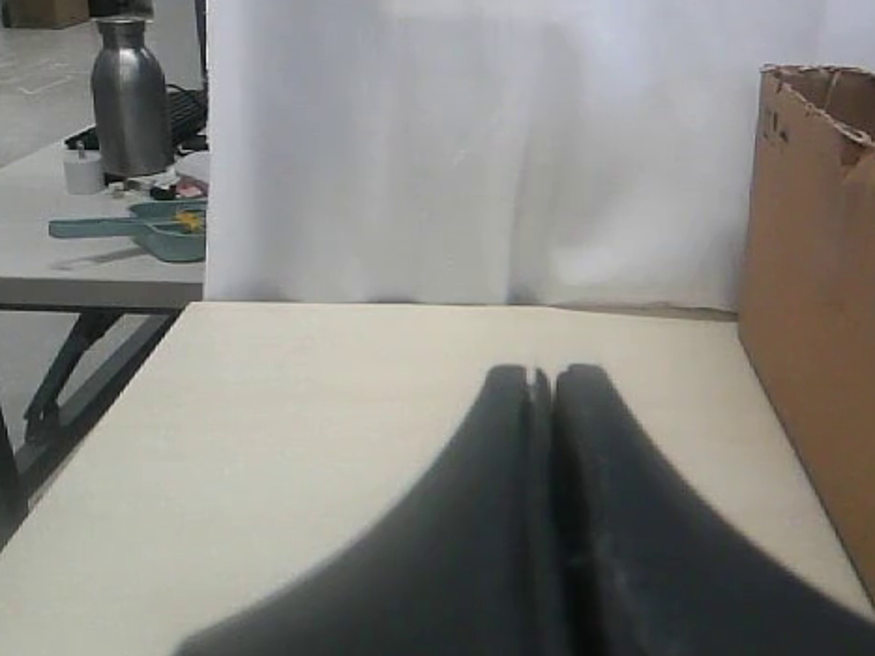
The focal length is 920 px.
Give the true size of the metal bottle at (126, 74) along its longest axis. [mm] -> 173 millimeters
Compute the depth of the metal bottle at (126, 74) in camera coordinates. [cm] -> 101.8 centimeters
